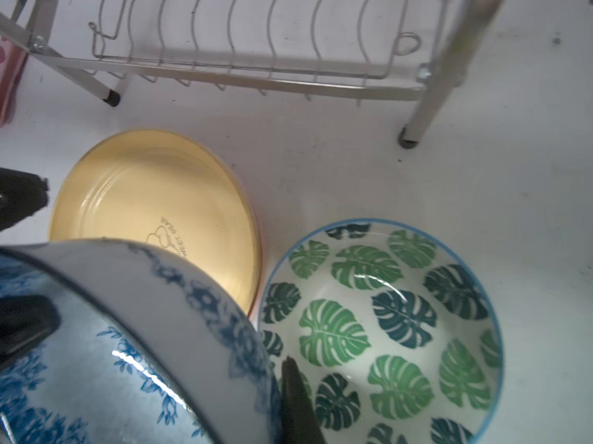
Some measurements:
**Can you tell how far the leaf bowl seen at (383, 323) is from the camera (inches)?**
Approximately 7.3 in.

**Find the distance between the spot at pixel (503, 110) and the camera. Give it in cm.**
21.4 cm or so.

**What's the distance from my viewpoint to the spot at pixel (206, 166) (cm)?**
Somewhere near 20.6 cm.

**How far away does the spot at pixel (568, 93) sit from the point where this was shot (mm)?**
I'd say 209 mm.

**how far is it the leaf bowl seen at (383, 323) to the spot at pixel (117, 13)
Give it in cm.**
They're about 40.5 cm apart.

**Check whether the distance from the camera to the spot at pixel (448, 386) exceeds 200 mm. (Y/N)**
N

